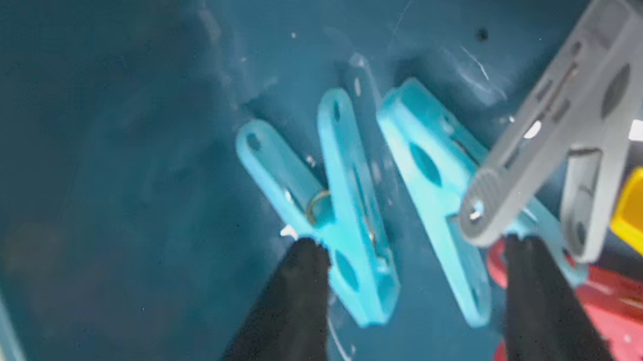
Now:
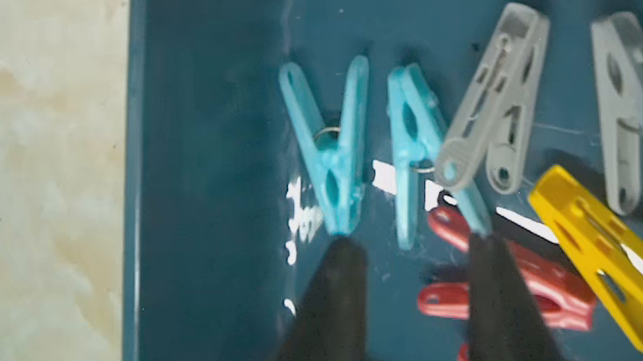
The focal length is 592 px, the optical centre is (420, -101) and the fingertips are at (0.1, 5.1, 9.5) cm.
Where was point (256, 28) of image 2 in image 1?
[196, 91]
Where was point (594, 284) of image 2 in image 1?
out of view
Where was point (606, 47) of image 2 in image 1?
out of view
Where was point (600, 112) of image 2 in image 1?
out of view
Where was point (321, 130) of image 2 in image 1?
[315, 197]
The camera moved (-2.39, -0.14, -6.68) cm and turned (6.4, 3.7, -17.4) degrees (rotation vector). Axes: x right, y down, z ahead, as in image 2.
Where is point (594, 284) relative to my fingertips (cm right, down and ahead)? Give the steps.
In image 1: out of view, so can't triangulate
Depth ≈ 17.7 cm
Right of the camera ≈ 5.2 cm
Down from the camera ≈ 10.7 cm
Offset = (right, down, depth) - fingertips = (5.2, 10.7, 17.7) - (0.1, 5.1, 9.5) = (5.1, 5.6, 8.2) cm
Between the fingers? no
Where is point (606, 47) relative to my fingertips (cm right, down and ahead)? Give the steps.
In image 1: out of view, so can't triangulate
Depth ≈ 17.8 cm
Right of the camera ≈ 5.6 cm
Down from the camera ≈ 4.2 cm
Offset = (right, down, depth) - fingertips = (5.6, 4.2, 17.8) - (0.1, 5.1, 9.5) = (5.5, -0.9, 8.3) cm
Between the fingers? no
